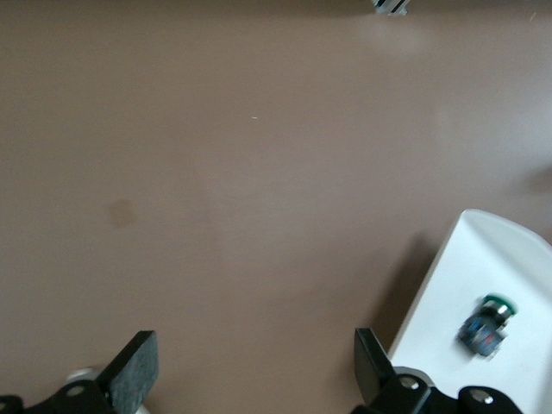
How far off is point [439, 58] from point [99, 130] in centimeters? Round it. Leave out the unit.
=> 60
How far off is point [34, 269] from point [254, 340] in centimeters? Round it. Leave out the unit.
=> 25
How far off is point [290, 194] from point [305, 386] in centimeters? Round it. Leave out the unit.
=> 25
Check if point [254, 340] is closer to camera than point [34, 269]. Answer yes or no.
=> no
